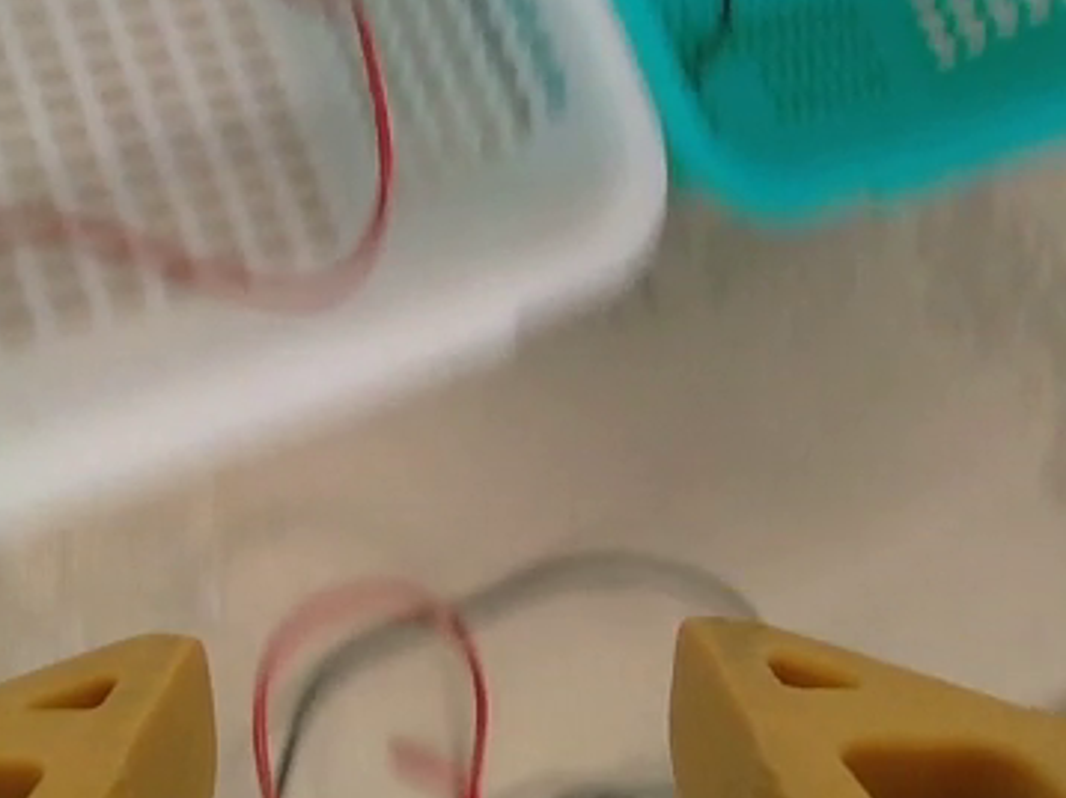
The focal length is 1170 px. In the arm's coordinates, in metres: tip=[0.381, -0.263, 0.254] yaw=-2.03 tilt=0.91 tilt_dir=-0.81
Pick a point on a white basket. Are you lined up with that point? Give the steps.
White basket: at (78, 439)
Going straight down, the gripper lands at: (53, 695)
Gap right in the image ≈ -0.014 m (measured parallel to the ground, though from here the point appears right of the landing spot)
Gap up in the image ≈ 0.043 m
Image right, in the arm's axes = (cos(yaw), sin(yaw)) = (cos(-2.03), sin(-2.03)) = (-0.443, -0.896)
Image up, in the arm's axes = (-sin(yaw), cos(yaw)) = (0.896, -0.443)
Move = gap right * image right + gap up * image up = -0.014 * (-0.443, -0.896) + 0.043 * (0.896, -0.443) = (0.045, -0.007) m
Goal = tip + move = (0.381, -0.263) + (0.045, -0.007) = (0.426, -0.270) m
Length of the move = sqrt(0.045^2 + (-0.007)^2) = 0.046 m
Lined up (within 0.02 m)? 0.046 >= 0.02, so no
